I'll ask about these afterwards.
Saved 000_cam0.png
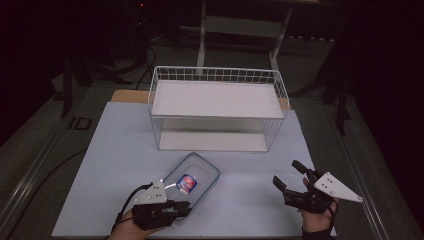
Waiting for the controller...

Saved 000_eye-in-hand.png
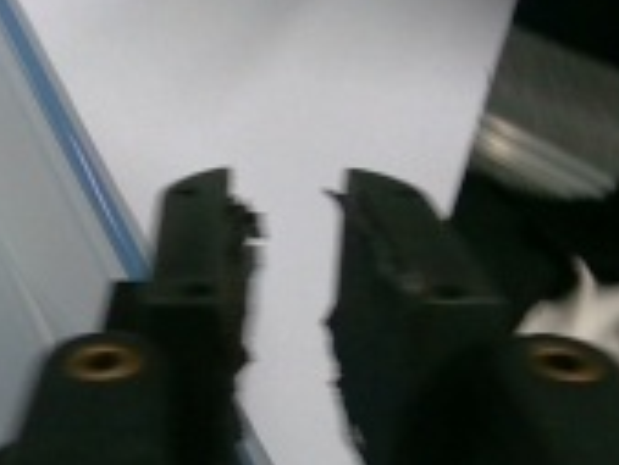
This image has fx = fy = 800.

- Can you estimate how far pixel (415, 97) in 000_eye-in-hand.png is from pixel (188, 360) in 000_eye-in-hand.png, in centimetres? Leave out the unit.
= 25.1
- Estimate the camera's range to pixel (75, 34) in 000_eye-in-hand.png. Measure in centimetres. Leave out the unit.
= 27.8
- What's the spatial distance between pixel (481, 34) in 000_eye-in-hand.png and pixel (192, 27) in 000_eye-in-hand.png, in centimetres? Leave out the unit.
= 13.4
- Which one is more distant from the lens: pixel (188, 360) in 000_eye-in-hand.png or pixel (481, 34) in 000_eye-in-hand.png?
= pixel (481, 34) in 000_eye-in-hand.png
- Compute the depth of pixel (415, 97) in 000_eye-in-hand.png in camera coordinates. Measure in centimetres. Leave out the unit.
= 31.6
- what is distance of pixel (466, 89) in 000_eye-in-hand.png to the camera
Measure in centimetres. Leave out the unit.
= 33.0
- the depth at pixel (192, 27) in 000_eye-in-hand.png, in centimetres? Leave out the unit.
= 30.1
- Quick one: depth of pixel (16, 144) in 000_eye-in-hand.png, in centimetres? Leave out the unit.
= 23.7
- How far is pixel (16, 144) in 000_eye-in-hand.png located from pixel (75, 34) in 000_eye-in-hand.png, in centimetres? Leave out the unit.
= 6.0
